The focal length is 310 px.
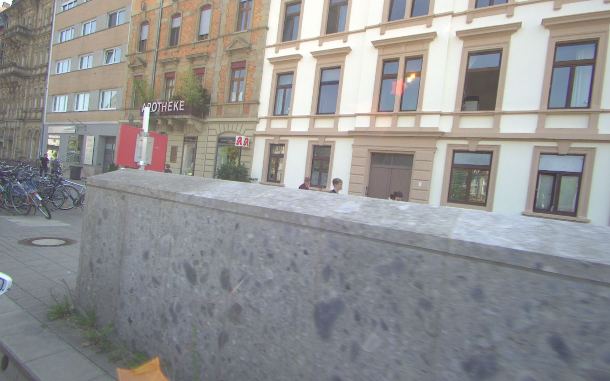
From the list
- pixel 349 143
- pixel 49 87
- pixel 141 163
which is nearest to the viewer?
pixel 141 163

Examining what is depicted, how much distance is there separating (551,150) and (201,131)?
649 inches

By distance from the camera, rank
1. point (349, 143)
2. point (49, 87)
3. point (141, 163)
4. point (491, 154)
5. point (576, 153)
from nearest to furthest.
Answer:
point (141, 163) < point (576, 153) < point (491, 154) < point (349, 143) < point (49, 87)

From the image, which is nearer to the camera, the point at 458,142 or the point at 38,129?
the point at 458,142

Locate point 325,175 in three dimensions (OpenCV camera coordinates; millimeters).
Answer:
(892, -1054, 14490)

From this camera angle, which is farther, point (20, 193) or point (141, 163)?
point (20, 193)

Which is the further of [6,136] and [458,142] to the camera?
[6,136]

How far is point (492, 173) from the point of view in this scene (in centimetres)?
1092

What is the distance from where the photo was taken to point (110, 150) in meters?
24.8

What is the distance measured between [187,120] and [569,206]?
18.3 m

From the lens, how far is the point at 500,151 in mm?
10775

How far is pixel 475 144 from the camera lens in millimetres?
11184

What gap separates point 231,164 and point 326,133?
7.39m

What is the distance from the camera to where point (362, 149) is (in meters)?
13.2

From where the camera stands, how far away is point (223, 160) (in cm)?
1816

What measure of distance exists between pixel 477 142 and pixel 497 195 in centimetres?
190

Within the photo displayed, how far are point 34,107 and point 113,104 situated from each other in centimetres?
1482

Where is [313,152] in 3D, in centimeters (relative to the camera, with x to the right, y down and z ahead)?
(31, -211, 1479)

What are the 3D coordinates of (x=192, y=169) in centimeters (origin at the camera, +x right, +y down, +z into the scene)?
(-718, -180, 1979)

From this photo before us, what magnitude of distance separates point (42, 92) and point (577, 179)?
1651 inches

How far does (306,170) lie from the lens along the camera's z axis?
48.5 ft

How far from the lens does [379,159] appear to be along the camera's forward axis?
14625 millimetres

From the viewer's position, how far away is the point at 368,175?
13309 millimetres
